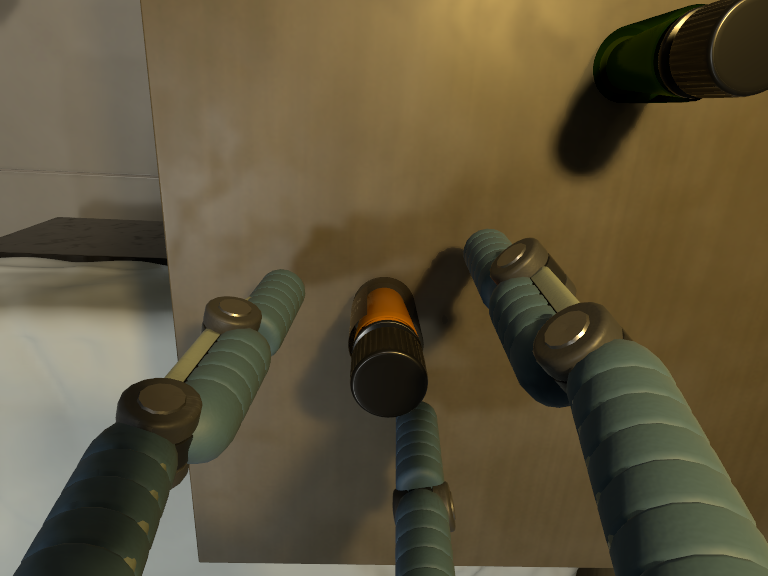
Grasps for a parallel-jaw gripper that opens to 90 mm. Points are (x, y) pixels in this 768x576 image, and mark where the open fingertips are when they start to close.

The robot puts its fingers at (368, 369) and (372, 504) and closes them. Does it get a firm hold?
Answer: No

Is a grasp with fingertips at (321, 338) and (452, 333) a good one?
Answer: Yes

